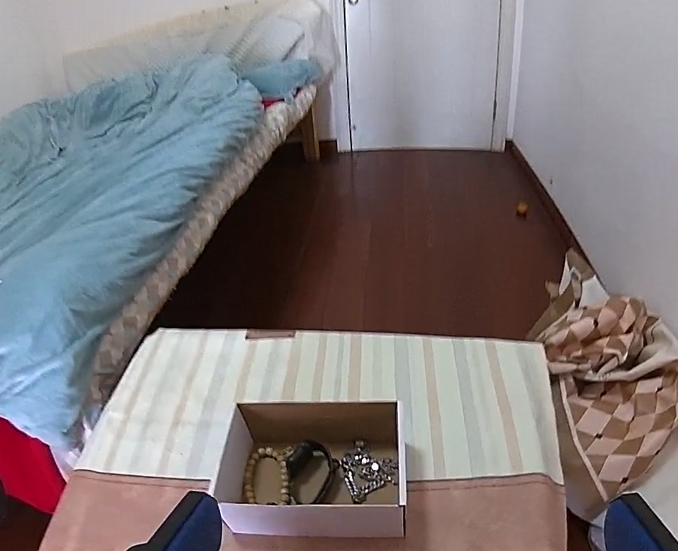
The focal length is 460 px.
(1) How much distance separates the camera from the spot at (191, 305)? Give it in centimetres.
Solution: ~150.1 cm
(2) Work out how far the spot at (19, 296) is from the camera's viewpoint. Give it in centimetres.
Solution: ~56.7 cm
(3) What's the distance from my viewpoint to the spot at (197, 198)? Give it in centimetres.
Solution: ~102.0 cm
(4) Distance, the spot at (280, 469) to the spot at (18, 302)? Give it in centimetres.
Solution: ~46.0 cm
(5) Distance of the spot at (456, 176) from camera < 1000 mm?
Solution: No
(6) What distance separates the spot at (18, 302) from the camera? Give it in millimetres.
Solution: ~561 mm
